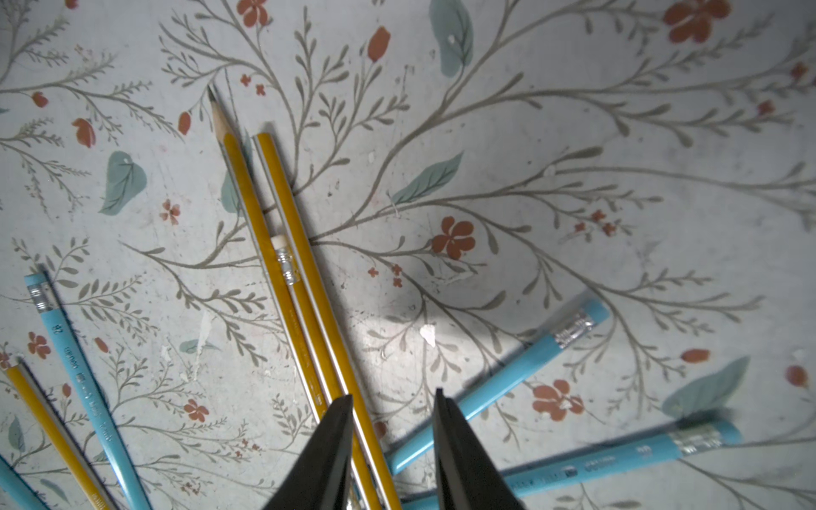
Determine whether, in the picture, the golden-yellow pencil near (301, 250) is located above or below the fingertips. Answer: above
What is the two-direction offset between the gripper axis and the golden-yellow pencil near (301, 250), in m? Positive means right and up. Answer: (-0.039, 0.036)
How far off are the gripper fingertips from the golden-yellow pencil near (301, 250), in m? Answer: 0.067
